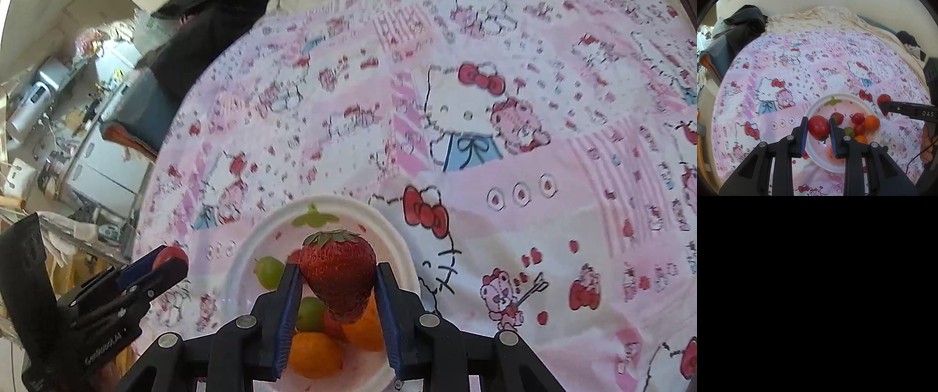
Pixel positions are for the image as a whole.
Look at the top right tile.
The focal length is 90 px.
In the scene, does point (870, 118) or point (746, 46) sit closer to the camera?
point (870, 118)

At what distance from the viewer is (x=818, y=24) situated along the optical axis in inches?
29.18

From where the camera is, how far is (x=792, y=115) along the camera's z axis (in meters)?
0.205

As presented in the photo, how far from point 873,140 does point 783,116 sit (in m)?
0.230

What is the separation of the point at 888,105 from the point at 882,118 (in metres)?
0.130

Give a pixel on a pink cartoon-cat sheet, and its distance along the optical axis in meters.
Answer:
[787, 72], 0.286 meters

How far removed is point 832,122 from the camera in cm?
10.4

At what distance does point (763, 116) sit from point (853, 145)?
19.9 cm

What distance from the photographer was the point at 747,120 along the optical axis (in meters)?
0.167

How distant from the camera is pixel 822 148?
182 millimetres

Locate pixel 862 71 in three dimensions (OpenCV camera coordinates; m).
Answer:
(0.172, -0.097, 0.320)

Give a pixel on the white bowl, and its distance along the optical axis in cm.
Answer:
(876, 135), 18.7 cm

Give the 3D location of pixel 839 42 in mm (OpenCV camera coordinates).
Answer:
(115, -293, 435)

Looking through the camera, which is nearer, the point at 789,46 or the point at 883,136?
the point at 883,136

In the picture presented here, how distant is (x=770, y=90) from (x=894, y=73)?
54.5cm

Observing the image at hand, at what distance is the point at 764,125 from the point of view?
178 millimetres

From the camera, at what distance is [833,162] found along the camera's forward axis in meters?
0.158

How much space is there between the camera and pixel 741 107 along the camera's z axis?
17.6 centimetres

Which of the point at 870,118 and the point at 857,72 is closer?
the point at 870,118

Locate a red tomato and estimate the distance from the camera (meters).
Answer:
(818, 127), 0.103 meters
